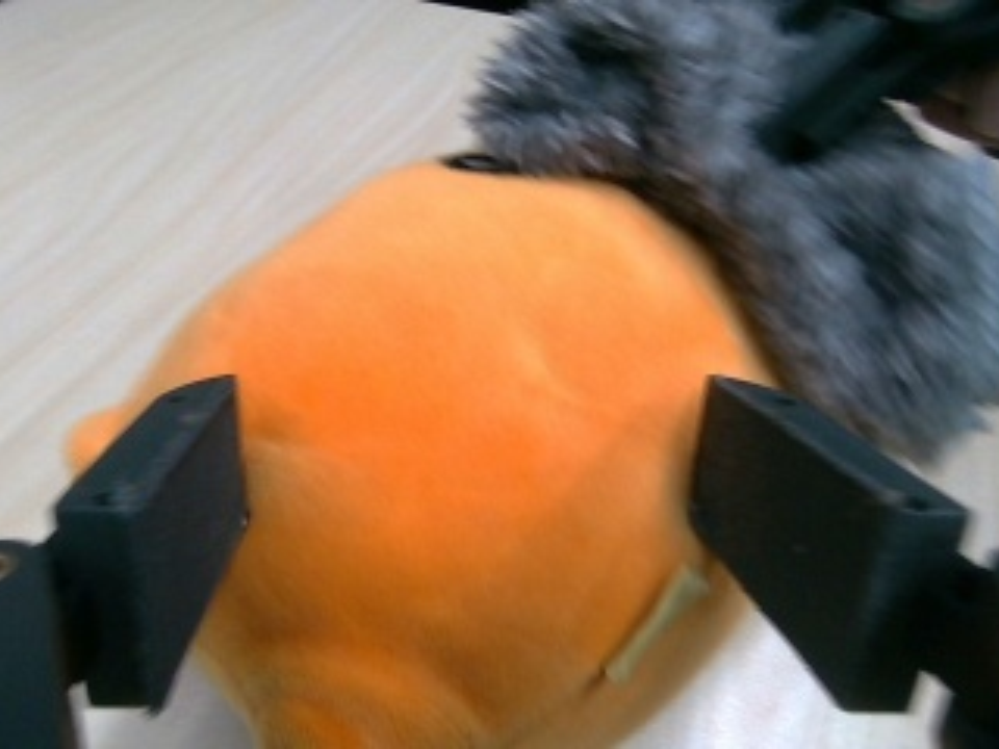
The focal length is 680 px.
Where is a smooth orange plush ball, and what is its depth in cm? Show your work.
Position in the image: (476, 338)
Endpoints: (204, 664), (727, 295)
Span in pixels = sqrt((727 - 204)^2 + (664 - 295)^2) = 640 px
Real span: about 9.8 cm
Depth = focal length * real span / span in pixels = 680 * 9.8 / 640 = 10.4 cm
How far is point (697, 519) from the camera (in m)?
0.091
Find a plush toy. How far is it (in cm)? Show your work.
Position in the image: (476, 597)
Endpoints: (222, 687), (818, 159)
Span in pixels = sqrt((818 - 222)^2 + (687 - 159)^2) = 796 px
Real span: about 12.4 cm
Depth = focal length * real span / span in pixels = 680 * 12.4 / 796 = 10.6 cm
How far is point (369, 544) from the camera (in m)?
0.091
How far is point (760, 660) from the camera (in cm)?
15.8
